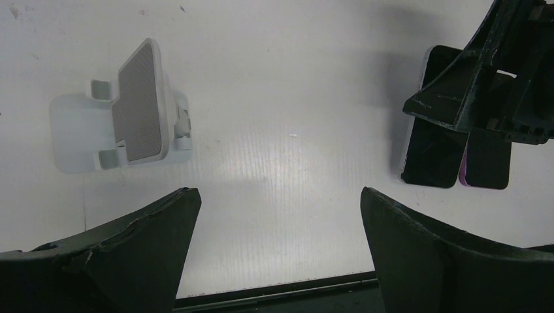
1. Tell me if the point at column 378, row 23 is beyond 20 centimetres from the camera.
Yes.
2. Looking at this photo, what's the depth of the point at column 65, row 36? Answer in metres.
The point at column 65, row 36 is at a depth of 0.245 metres.
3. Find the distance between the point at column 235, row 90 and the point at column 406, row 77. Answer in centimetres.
From the point at column 235, row 90 to the point at column 406, row 77 it is 19.9 centimetres.
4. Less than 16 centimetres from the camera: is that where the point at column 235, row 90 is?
No.
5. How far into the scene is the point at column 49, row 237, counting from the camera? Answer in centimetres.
Looking through the camera, the point at column 49, row 237 is about 23.7 centimetres away.
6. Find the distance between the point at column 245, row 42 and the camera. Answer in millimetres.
The point at column 245, row 42 lies at roughly 284 millimetres from the camera.
